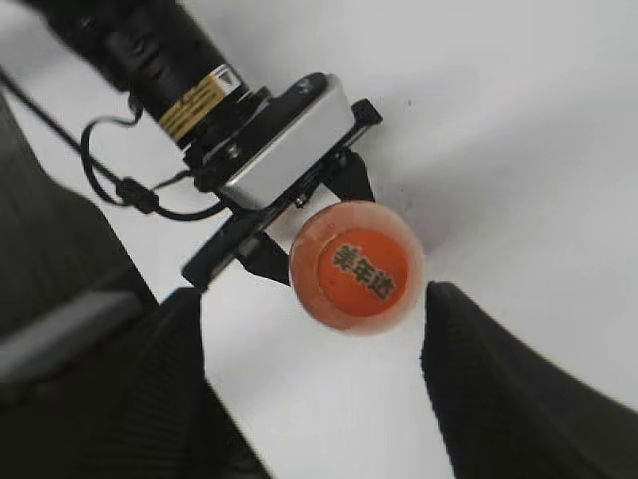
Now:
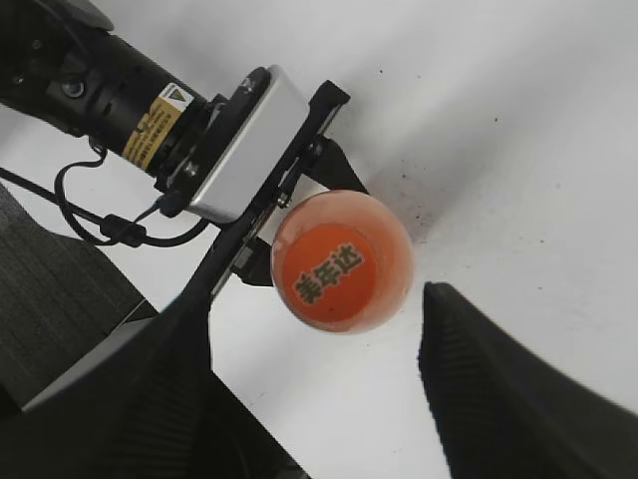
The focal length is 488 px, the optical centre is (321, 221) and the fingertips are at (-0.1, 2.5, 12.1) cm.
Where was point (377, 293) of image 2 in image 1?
[400, 299]
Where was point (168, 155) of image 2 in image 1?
[206, 132]
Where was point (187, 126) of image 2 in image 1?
[230, 109]
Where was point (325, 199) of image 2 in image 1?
[351, 206]
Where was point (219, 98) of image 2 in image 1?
[265, 90]
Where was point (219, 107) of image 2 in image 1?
[269, 99]
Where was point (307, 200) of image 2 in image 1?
[333, 204]
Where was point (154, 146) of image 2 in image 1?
[193, 120]
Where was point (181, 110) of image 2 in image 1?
[227, 92]
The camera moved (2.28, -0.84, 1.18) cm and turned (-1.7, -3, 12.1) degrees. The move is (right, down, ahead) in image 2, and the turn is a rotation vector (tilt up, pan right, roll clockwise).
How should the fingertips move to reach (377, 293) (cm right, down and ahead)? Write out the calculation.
Same point in image 1: (400, 299)
Lens distortion: small
With the camera's turn undone = (400, 299) rotated by (1.7, 3, -12.1) degrees = (439, 264)
Shift in x = 439 - 377 = 62 px
Pixels from centre = 439 - 321 = 118 px
Depth = (focal length * move right - pixels from centre * move ahead) / shift = (488 * 2.28 - 118 * 1.18) / 62 = (1112.64 - 139.24) / 62 = 973.4 / 62 = 15.7 cm
Right of the camera = (x - centre x) * depth / focal length = (377 - 321) * 15.7 / 488 = 1.8 cm
Down from the camera = (y - centre y) * depth / focal length = (293 - 221) * 15.7 / 488 = 2.3 cm
From the fingertips = (right, down, depth) - fingertips = (1.8, 2.3, 15.7) - (-0.1, 2.5, 12.1) = (1.9, -0.2, 3.6) cm
Is that point where the fingertips would close? no
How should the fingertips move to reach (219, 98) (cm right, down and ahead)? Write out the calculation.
Same point in image 1: (265, 90)
Lens distortion: small
With the camera's turn undone = (265, 90) rotated by (1.7, 3, -12.1) degrees = (262, 87)
Shift in x = 262 - 219 = 43 px
Pixels from centre = 262 - 321 = -59 px
Depth = (focal length * move right - pixels from centre * move ahead) / shift = (488 * 2.28 - (-59) * 1.18) / 43 = (1112.64 - (-69.62)) / 43 = 1182.26 / 43 = 27.5 cm
Right of the camera = (x - centre x) * depth / focal length = (219 - 321) * 27.5 / 488 = -5.7 cm
Down from the camera = (y - centre y) * depth / focal length = (98 - 221) * 27.5 / 488 = -6.9 cm
From the fingertips = (right, down, depth) - fingertips = (-5.7, -6.9, 27.5) - (-0.1, 2.5, 12.1) = (-5.6, -9.4, 15.4) cm
Is that point where the fingertips would close? no
